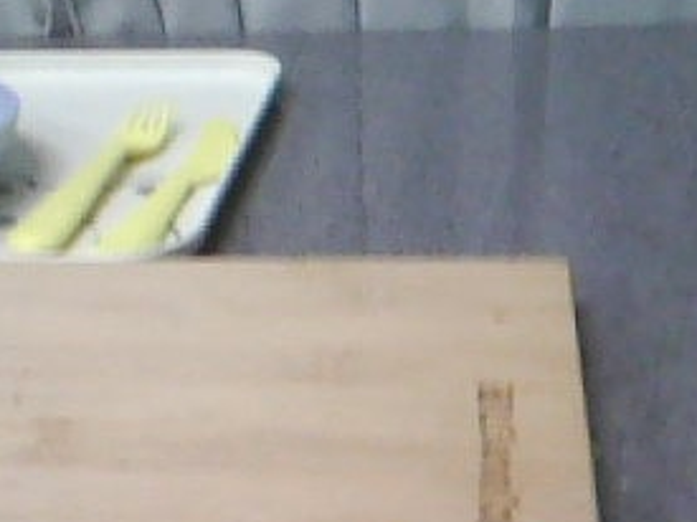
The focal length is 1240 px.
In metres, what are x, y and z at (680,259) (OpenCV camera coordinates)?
(0.118, 0.000, 0.454)

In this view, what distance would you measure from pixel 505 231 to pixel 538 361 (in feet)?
0.43

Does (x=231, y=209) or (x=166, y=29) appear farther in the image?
(x=166, y=29)

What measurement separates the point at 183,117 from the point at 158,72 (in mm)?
72

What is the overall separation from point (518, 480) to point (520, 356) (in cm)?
6.2

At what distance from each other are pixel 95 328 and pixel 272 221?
0.13 m

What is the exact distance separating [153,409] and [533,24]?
472 millimetres

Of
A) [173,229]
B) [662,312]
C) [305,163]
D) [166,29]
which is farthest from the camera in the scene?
[166,29]

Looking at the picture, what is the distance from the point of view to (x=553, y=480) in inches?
11.99

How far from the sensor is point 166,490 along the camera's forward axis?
1.002 feet

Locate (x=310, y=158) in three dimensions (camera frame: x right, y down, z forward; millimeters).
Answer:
(-17, -45, 560)

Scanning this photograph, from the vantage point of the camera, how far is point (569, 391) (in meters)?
0.34

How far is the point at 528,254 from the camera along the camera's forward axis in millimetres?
462

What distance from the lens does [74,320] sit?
1.280ft

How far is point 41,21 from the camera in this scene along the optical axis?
0.78 metres

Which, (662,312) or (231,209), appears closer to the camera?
(662,312)

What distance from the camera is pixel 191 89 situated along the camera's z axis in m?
0.65

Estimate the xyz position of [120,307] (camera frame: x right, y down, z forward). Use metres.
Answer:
(-0.073, 0.015, 0.396)

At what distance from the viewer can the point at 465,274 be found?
1.344 ft

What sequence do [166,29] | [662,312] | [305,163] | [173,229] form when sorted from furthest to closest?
[166,29] > [305,163] > [173,229] > [662,312]

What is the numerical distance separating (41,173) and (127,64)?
142 millimetres

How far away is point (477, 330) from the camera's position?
37.5 centimetres
